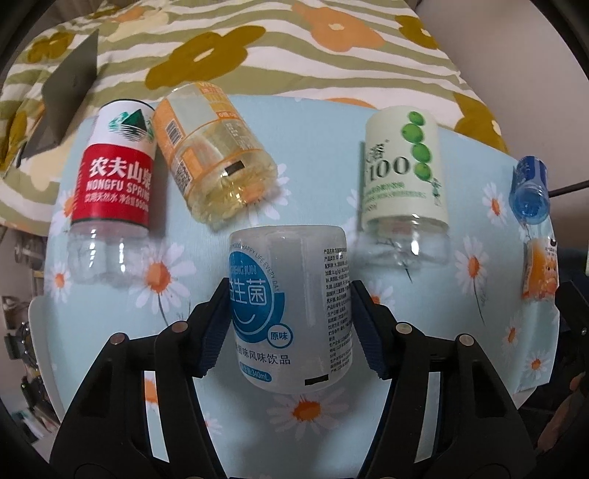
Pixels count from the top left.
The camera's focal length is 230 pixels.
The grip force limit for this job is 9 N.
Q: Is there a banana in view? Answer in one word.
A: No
Q: the depth at the daisy-print cloth at (320, 147)?
A: 181 millimetres
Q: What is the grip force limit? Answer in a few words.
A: 9 N
Q: For this photo, is the point at (432, 98) or the point at (305, 192) closer to the camera?
A: the point at (305, 192)
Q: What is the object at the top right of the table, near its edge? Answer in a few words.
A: A small blue bottle
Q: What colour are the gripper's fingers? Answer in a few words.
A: Black
